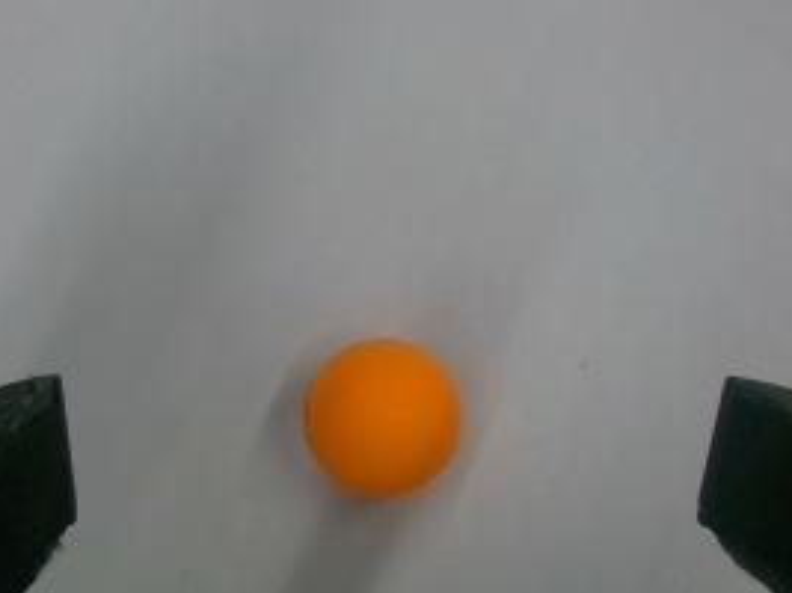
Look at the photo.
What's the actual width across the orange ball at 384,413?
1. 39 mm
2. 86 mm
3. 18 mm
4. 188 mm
1
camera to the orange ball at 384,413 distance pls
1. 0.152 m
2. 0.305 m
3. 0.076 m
1
